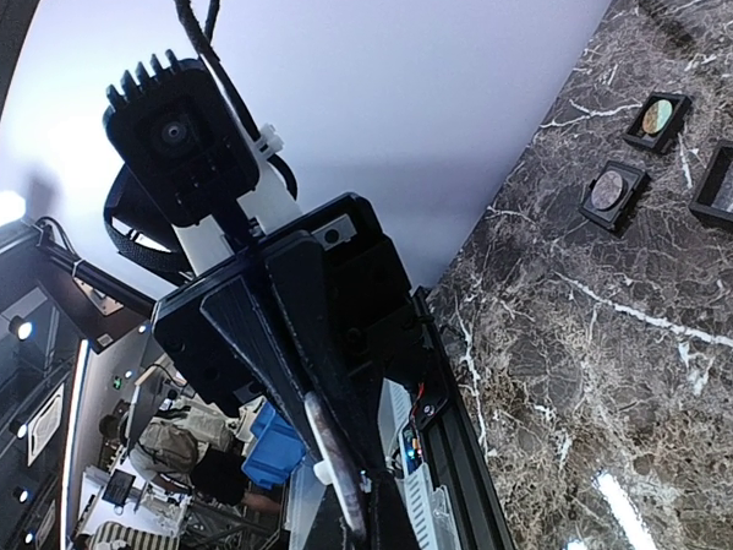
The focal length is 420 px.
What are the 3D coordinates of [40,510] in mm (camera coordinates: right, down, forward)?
(-3892, 2816, 3403)

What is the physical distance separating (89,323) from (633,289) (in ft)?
2.931

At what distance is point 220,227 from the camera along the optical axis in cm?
15.0

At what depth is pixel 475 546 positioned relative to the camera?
0.316m

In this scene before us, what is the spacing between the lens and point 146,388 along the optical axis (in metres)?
0.762

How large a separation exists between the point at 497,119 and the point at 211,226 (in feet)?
1.972

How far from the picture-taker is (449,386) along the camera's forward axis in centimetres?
50.3

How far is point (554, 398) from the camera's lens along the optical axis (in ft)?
1.099

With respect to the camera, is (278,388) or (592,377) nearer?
(278,388)

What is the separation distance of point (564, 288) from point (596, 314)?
6.2cm

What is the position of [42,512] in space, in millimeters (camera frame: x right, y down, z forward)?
(-3878, 2846, 3400)

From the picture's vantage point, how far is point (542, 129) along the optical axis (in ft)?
1.943

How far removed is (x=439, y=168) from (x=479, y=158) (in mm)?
69

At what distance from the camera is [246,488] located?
2.860 meters

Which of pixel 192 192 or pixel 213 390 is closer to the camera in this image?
pixel 192 192

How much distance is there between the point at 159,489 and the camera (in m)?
2.738

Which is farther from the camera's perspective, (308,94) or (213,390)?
(308,94)

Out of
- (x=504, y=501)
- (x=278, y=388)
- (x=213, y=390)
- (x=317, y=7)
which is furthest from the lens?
(x=317, y=7)

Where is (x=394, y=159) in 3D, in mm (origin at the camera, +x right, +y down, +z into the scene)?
(46, -186, 660)

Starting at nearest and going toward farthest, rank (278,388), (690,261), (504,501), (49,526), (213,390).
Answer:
(278,388)
(213,390)
(690,261)
(504,501)
(49,526)

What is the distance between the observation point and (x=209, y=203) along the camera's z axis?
128 mm

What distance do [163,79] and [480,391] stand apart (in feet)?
1.424

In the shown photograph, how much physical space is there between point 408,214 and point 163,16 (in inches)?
21.32
